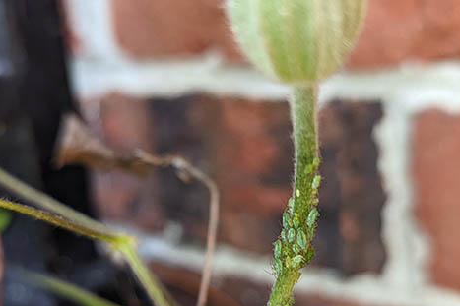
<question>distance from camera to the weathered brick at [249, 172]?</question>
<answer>34.5cm</answer>
